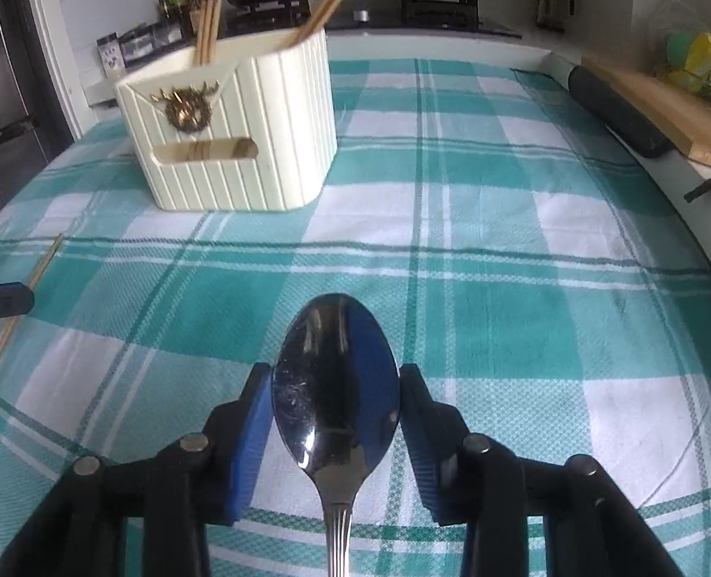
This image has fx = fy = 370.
Who's farther from the camera here, the metal spoon at <338, 387> or the spot at <167, 413>?
The spot at <167, 413>.
Depth reading at the spot at <315, 123>? [millimetres] A rough figure will do.
267mm.
Where along the depth axis is the spot at <379, 16>, counting from the camera? [millimetres] A rough figure will do.
741mm.
From where this photo was taken, how far away is the spot at <229, 71>? [millimetres] A rough figure will do.
200mm.
Does the camera see the spot at <175, 406> at a greater distance than the spot at <280, 124>? Return a boolean.
False
